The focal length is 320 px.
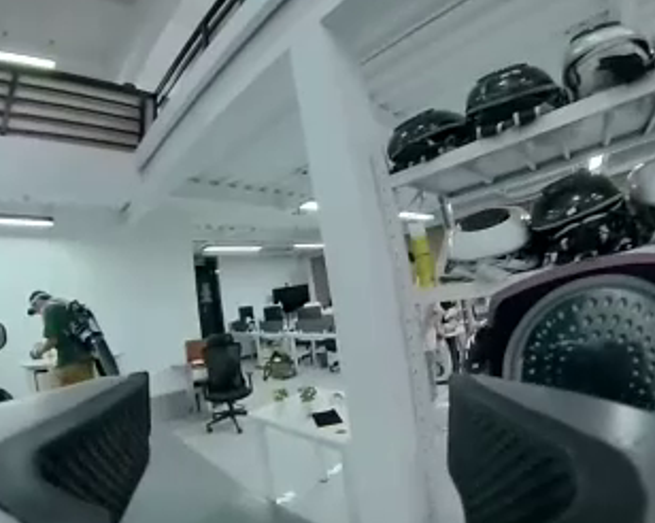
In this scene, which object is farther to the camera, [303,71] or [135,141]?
[135,141]

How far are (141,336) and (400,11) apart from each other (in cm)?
450.1

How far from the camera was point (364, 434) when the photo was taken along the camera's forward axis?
1180 mm

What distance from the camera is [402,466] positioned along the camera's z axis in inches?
42.96

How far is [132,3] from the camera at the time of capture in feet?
11.204

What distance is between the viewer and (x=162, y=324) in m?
4.124

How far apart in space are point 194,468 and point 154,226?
3296mm

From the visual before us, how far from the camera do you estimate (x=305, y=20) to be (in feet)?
4.126

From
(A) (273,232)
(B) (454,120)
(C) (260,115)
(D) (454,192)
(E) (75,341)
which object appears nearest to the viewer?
(B) (454,120)

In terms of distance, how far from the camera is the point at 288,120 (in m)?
2.514

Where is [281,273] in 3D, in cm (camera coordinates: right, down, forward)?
(-110.6, 29.8, 777.7)

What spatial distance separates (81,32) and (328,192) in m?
5.799

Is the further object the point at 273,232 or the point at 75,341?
the point at 273,232

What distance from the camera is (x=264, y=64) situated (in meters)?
1.478

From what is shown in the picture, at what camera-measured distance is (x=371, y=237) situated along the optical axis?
45.13 inches

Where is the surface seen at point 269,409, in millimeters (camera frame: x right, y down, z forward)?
(-372, 993, 2051)

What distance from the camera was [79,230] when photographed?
3458 millimetres

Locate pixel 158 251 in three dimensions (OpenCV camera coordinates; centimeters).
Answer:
(-242.5, -10.2, 424.0)

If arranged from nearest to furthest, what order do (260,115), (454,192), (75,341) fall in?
(454,192) → (260,115) → (75,341)

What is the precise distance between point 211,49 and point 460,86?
195.9 cm

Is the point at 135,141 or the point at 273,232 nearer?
the point at 135,141

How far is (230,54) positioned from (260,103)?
35.4cm

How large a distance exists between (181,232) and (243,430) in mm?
2916
